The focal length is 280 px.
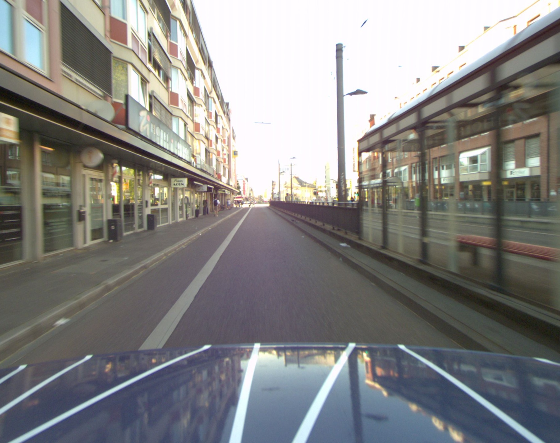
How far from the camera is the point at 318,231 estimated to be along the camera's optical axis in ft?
37.9

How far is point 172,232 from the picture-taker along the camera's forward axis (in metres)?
13.1

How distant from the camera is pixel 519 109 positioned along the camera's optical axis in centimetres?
452

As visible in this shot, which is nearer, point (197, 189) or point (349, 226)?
point (349, 226)

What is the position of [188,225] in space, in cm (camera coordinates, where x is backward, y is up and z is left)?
(-1685, -20, 568)

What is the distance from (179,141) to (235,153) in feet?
127

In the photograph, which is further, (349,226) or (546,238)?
(546,238)

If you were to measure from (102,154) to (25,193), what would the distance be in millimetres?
3154

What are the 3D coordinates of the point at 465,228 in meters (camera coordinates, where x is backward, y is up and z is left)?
(-13.22, -0.29, -8.14)

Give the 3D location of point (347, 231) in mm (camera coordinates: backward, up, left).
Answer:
(-8323, -274, -1897)

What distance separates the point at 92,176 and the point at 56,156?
1218 mm

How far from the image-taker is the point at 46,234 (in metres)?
7.28

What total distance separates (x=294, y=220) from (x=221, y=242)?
7881 millimetres

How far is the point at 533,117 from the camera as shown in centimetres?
444

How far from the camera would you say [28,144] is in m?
5.65

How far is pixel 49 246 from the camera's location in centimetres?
722

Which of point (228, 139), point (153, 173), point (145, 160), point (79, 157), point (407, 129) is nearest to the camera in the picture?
point (407, 129)

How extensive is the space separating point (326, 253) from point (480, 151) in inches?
1148

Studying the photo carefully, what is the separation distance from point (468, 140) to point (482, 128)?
1408 millimetres

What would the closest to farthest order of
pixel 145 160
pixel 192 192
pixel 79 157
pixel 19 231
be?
1. pixel 19 231
2. pixel 79 157
3. pixel 145 160
4. pixel 192 192

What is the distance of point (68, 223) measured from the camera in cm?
720

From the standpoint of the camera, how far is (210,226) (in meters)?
16.9

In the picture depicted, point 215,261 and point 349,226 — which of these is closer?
point 215,261
